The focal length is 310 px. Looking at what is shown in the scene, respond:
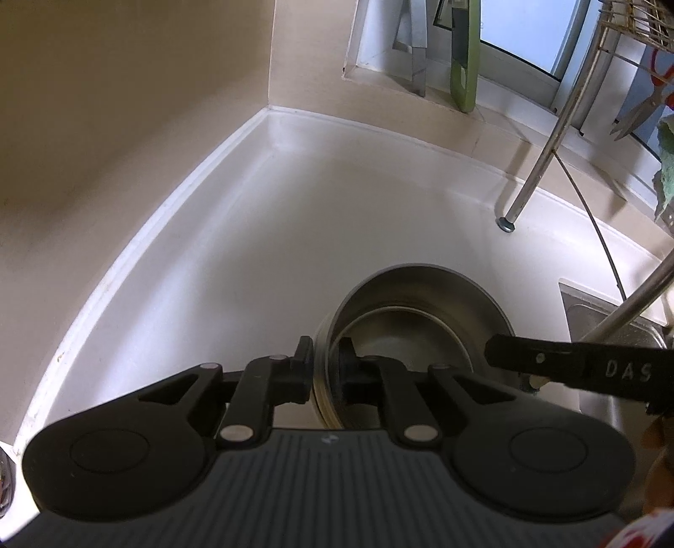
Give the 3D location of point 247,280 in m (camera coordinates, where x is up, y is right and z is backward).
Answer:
(-0.011, -0.074, -0.280)

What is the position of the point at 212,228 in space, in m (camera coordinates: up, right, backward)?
(0.041, -0.121, -0.310)

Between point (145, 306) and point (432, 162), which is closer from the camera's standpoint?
point (145, 306)

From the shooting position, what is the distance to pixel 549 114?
374 millimetres

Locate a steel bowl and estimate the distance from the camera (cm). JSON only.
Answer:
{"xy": [421, 320], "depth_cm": 20.0}

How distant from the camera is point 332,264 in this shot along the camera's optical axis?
1.010ft

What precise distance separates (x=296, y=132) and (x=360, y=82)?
0.369 ft

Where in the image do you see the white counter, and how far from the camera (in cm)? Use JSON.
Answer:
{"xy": [261, 261], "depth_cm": 29.6}

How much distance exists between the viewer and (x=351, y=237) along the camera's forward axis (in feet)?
1.10

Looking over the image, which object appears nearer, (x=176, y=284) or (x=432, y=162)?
(x=176, y=284)

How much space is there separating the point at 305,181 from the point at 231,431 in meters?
0.36

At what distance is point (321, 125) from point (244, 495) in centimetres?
42.0

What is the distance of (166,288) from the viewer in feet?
0.83

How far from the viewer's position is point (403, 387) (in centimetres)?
8.2

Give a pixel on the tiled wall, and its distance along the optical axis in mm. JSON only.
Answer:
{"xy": [126, 105], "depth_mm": 156}

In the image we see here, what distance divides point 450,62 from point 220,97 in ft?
1.14

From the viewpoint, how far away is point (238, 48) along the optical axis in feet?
0.86

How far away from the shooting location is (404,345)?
0.20 metres

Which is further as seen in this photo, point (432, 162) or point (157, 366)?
point (432, 162)

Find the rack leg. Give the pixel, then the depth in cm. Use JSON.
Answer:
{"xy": [535, 168], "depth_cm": 32.0}

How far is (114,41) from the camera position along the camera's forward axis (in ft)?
0.39
